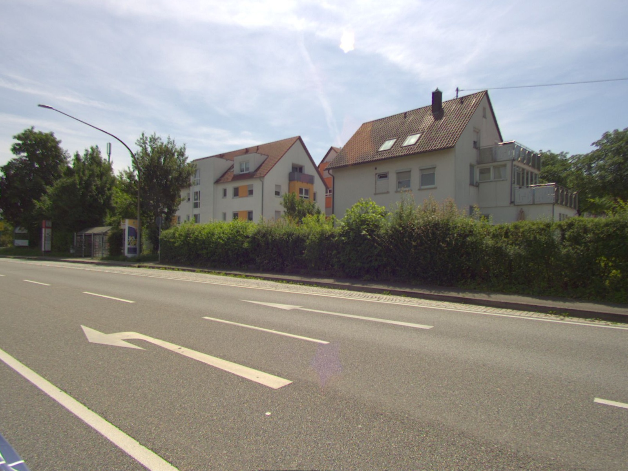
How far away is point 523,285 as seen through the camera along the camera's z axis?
9728 millimetres

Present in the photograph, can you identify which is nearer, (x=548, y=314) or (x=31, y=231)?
(x=548, y=314)

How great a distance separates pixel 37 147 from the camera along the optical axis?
43081mm

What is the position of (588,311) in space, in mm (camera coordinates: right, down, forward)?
(5056, 1357, 7496)

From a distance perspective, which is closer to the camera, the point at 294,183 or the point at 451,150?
the point at 451,150

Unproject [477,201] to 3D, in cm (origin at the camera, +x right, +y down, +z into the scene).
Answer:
(1129, -228, 2773)

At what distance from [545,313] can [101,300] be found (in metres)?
10.0

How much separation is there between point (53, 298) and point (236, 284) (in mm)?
5362

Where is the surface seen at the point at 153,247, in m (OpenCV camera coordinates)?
(-12.48, 0.94, 29.91)

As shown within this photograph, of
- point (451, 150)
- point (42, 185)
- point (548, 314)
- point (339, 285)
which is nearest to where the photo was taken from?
point (548, 314)

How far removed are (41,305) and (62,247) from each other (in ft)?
113

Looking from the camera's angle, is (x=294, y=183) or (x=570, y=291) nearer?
(x=570, y=291)

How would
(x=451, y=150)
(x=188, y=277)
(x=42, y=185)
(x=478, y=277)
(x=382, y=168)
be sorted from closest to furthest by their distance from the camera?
1. (x=478, y=277)
2. (x=188, y=277)
3. (x=451, y=150)
4. (x=382, y=168)
5. (x=42, y=185)

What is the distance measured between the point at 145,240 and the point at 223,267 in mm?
18279

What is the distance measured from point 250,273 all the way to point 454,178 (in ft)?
50.4

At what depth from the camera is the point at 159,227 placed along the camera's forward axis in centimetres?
2541

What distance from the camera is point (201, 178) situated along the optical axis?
156ft

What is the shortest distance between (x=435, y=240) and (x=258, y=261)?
29.4 feet

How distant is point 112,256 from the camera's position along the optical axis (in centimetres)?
3099

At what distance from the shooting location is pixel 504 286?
10003 millimetres

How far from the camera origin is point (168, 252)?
24.2m

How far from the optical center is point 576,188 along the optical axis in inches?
1508

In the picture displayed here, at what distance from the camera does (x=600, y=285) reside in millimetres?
8693
